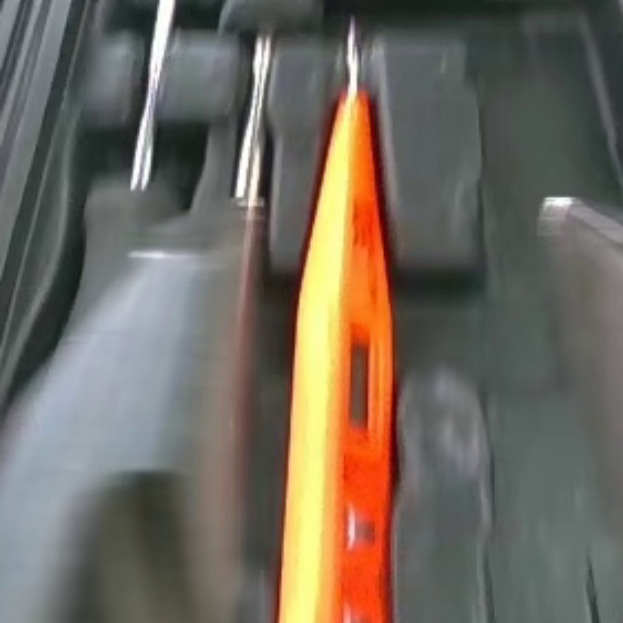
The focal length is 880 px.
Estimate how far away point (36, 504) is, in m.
0.07
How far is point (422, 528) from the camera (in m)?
0.13
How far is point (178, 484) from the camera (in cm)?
7.3
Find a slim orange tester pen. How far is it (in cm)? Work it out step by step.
Position in the image: (340, 402)
Endpoints: (293, 365), (393, 366)
Size in the image = √((393 - 293)² + (366 - 365)²) = 100 px
Actual size ≈ 1.7 cm
Distance = focal length · actual size / size in the image = 880 · 1.7 / 100 = 15.0 cm
